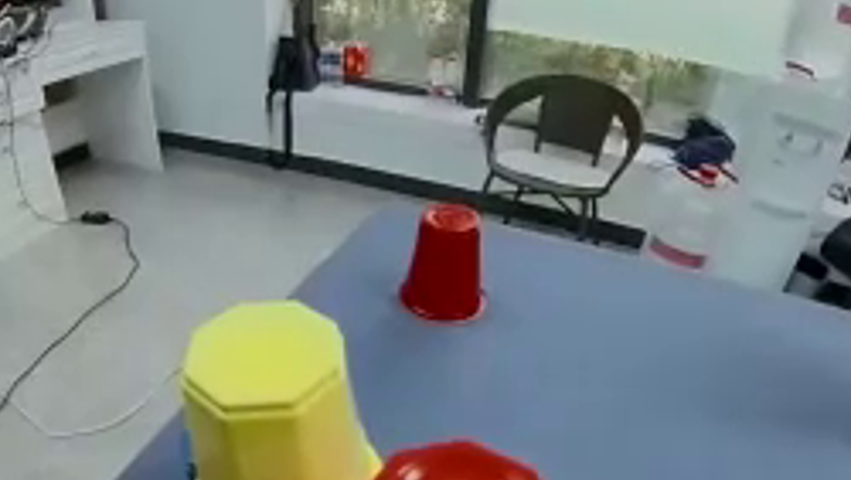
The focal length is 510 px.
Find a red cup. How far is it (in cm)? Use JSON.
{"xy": [440, 291], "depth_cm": 40.5}
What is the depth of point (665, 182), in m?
1.693
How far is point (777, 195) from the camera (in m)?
1.553
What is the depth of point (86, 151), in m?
2.447
